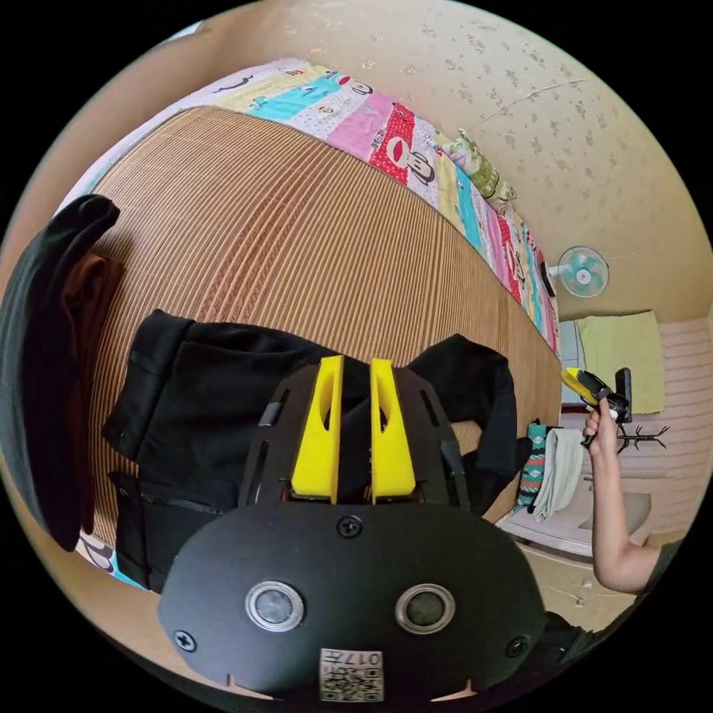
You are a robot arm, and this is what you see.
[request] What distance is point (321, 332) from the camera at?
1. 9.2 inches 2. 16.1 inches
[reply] 1
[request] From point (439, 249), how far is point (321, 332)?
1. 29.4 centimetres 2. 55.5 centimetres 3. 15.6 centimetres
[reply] 1
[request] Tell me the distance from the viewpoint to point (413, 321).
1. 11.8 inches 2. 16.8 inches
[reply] 1
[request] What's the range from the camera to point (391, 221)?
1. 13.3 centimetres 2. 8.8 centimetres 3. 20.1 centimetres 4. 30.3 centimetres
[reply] 4
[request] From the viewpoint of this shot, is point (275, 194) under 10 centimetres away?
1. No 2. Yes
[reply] 1
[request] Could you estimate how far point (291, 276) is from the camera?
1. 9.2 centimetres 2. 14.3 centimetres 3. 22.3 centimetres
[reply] 3
